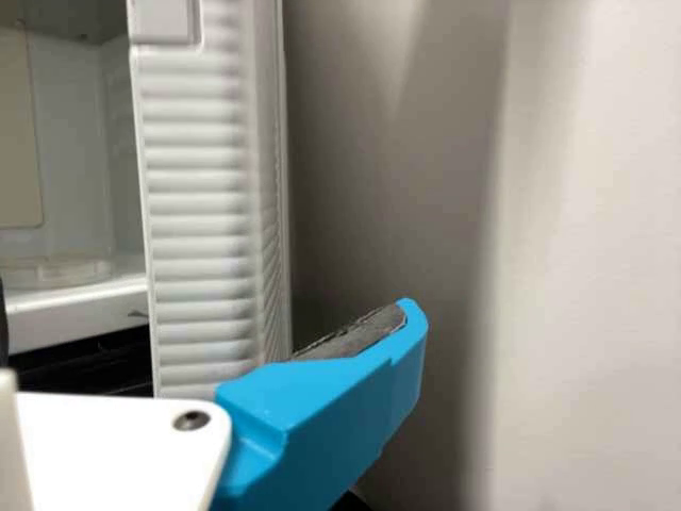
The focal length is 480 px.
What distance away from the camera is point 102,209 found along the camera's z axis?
25.76 inches

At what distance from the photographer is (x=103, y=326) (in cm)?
39.2

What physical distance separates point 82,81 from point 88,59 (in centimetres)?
3.0

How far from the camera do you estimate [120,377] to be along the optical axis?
0.405 m

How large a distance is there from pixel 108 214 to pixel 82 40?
0.222 meters

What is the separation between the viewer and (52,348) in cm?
36.8

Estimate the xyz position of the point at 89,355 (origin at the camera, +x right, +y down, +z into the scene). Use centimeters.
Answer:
(-20.0, 8.0, 38.5)

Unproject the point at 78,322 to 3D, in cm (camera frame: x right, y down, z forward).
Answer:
(-20.5, 5.3, 37.8)

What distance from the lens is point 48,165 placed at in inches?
23.86

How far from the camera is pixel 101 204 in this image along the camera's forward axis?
654 millimetres

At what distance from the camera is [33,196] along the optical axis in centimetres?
59.9

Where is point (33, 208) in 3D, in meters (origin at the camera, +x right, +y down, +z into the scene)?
(-0.382, -0.058, 0.600)

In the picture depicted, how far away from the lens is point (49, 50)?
0.589m

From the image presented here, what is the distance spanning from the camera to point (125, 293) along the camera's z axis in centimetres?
40.5
